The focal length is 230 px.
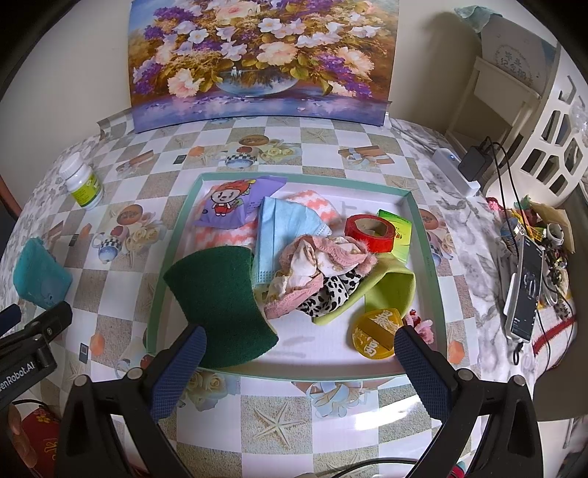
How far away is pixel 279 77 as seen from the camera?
34.0 cm

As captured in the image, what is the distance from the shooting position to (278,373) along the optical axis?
18.9cm

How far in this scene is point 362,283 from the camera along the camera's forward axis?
0.627ft

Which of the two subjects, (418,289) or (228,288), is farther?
(418,289)

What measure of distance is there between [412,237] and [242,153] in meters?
0.287

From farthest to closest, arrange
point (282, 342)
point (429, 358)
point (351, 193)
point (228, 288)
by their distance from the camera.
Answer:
point (351, 193) > point (282, 342) > point (228, 288) > point (429, 358)

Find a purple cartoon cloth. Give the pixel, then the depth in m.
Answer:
(235, 202), 0.184 m

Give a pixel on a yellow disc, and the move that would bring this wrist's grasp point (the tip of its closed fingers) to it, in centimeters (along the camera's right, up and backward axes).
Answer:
[375, 332], offset (6.9, -3.1, -6.0)

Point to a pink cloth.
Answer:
(319, 264)

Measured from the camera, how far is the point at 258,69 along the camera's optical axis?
0.325 m

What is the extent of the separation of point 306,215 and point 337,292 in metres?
0.083

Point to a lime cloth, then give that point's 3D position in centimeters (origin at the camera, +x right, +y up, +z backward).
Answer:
(389, 286), at (9.3, -2.8, -21.4)

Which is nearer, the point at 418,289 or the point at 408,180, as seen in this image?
the point at 418,289

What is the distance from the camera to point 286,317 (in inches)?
8.47

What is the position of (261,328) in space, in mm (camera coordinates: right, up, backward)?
(-29, -56, -173)

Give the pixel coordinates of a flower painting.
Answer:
(257, 59)

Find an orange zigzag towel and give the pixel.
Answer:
[312, 204]

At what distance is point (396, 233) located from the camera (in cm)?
24.2

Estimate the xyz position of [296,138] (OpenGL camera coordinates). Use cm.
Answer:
(-0.3, 21.2, -36.0)

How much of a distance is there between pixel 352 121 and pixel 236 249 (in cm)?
41.4

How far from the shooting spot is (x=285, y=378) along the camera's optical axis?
0.548 ft

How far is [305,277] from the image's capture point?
162 mm

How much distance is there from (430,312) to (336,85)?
44.0 centimetres
